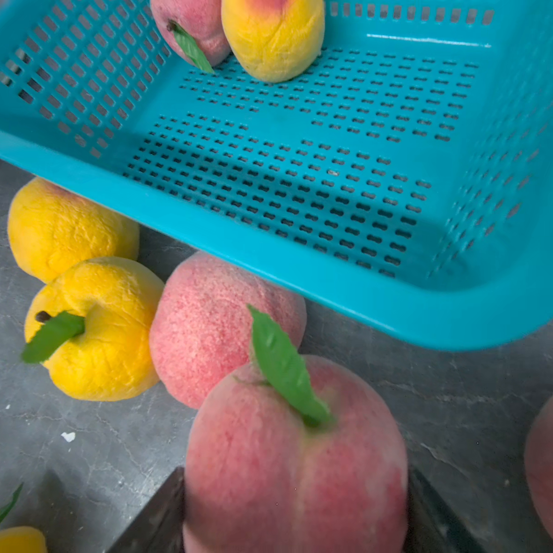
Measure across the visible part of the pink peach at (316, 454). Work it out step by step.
Physical size: about 6.2 cm
Edges: (187, 454), (406, 454)
Apparent size = 406 - 187 = 219 px
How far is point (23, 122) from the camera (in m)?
0.232
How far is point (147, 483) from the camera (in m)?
0.185
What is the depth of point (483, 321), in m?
0.074
